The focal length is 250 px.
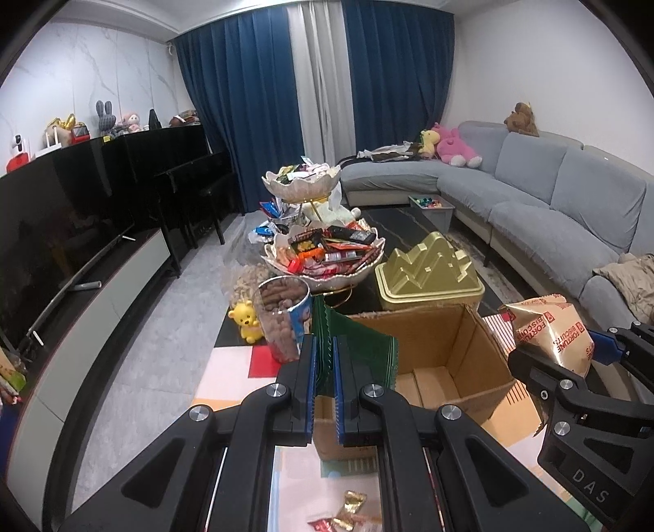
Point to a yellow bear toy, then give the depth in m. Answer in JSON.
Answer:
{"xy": [247, 321], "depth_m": 0.480}

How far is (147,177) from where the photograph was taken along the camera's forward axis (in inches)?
54.38

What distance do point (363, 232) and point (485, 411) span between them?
18.15 inches

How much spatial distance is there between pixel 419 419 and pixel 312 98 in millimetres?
2693

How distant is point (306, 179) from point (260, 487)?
0.538 metres

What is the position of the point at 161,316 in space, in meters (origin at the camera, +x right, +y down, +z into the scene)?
(-0.962, 0.225, 1.253)

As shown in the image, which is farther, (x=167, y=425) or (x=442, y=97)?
(x=442, y=97)

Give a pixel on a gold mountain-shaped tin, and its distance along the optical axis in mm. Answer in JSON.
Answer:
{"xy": [429, 274], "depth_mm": 407}

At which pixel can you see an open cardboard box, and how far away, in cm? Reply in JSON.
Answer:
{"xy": [450, 368], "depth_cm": 37.3}

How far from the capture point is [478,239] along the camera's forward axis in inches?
61.37

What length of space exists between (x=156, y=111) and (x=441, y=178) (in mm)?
2676

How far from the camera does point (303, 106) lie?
2078mm

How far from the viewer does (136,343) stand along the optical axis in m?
1.068

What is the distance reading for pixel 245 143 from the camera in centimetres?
223.0

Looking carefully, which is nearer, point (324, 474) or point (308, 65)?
point (324, 474)

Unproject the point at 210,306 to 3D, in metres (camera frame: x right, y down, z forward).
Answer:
(-0.636, 0.158, 1.298)

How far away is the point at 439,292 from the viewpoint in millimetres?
411

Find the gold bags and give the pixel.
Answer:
(552, 332)

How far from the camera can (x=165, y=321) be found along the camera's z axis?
3.969 feet

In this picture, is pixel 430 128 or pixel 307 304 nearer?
pixel 307 304

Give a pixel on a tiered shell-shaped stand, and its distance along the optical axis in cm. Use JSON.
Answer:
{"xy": [327, 254], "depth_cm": 53.0}

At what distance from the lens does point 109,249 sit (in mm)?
1180
